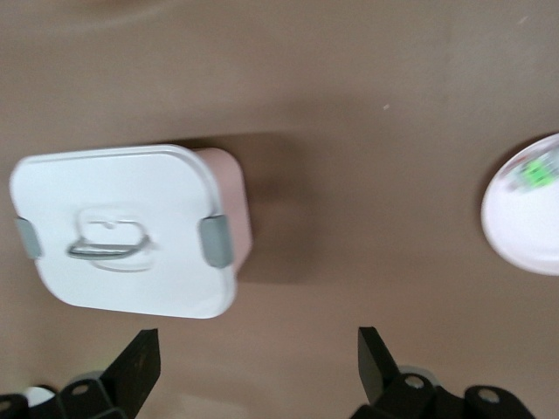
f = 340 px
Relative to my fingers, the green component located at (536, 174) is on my right.
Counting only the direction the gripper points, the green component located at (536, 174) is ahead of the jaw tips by 241 mm.
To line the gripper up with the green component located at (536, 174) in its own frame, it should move 317 mm to the right and 76 mm up.
